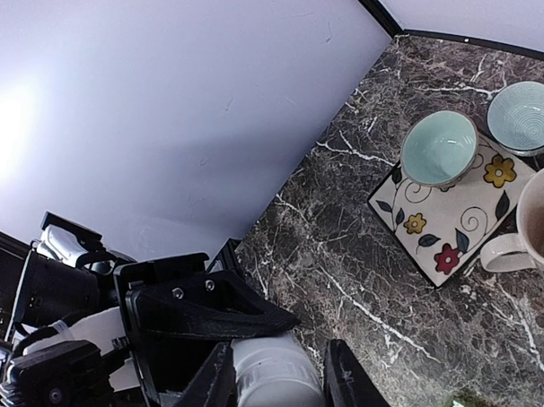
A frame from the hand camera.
Considering only the flowered tile near (442,225) and the cream mug near (543,242), is the cream mug near (543,242) in the background or the foreground? Answer: the foreground
If two balls were rolled at equal speed straight from the camera, one to the flowered tile near (442,225) and one to the cream mug near (543,242), which object would be hit later, the cream mug near (543,242) or the flowered tile near (442,225)? Answer: the flowered tile
Leave the rightmost of the two items and take the other. Which one gets taken, the flowered tile near (442,225) or the cream mug near (543,242)? Answer: the flowered tile
Seen by the camera, which item is not farther right, the cream mug near (543,242) or the flowered tile near (442,225)? Answer: the flowered tile
